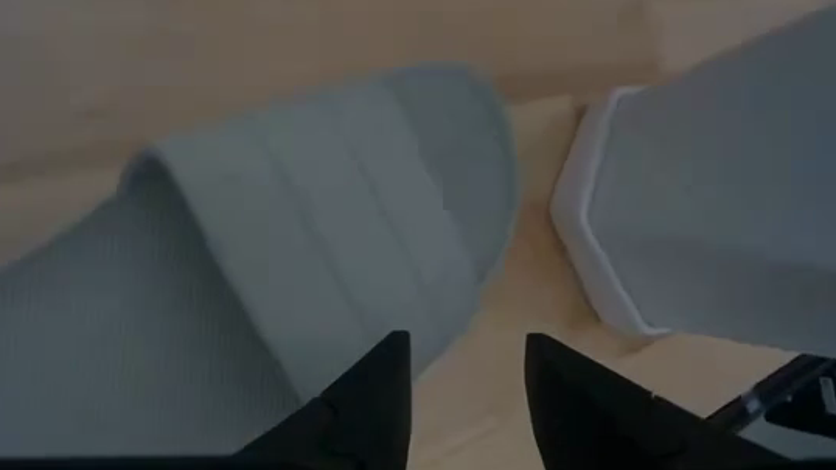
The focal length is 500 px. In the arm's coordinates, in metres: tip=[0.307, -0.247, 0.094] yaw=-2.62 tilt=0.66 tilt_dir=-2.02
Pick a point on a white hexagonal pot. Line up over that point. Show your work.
White hexagonal pot: pixel (762, 189)
Spot straight below the gripper: (366, 334)
Gap right in the picture: about 0.107 m
Gap up in the picture: about 0.044 m
Picture right, in the arm's axes = (cos(yaw), sin(yaw)) = (cos(-2.62), sin(-2.62)) = (-0.867, -0.498)
Picture up, in the arm's axes = (-sin(yaw), cos(yaw)) = (0.498, -0.867)
Move = gap right * picture right + gap up * picture up = 0.107 * (-0.867, -0.498) + 0.044 * (0.498, -0.867) = (-0.071, -0.091) m
New position = tip + move = (0.307, -0.247) + (-0.071, -0.091) = (0.236, -0.338) m
Length of the move = sqrt((-0.071)^2 + (-0.091)^2) = 0.115 m
Lined up before the move (within 0.02 m)? 0.115 >= 0.02, so no
